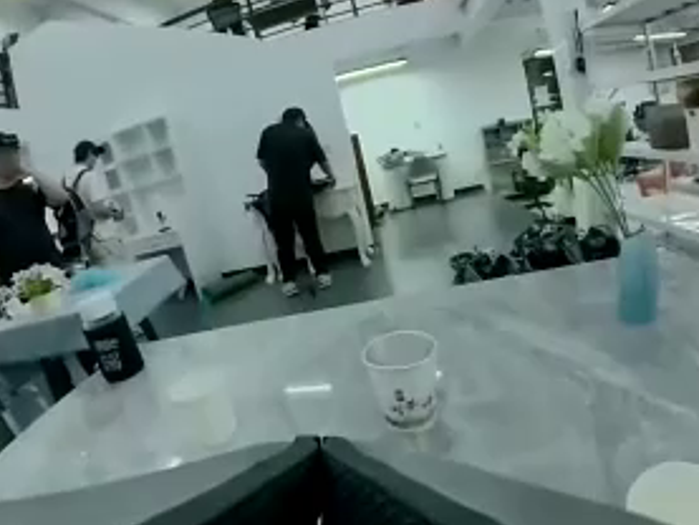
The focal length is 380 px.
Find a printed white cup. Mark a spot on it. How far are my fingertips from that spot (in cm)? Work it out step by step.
Where the fingertips would meet: at (297, 437), depth: about 10.7 cm
Printed white cup: at (399, 377), depth: about 34.5 cm
Forward = object depth - fingertip depth = 34.5 - 10.7 = 23.8 cm
Right of the fingertips: about 8.1 cm
Down from the fingertips: about 5.9 cm
Total distance = sqrt(forward^2 + right^2 + down^2) = sqrt(23.8^2 + 8.1^2 + 5.9^2) = 25.8 cm
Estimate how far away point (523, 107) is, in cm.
502.8
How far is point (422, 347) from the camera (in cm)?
38.0
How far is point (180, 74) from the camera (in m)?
3.60
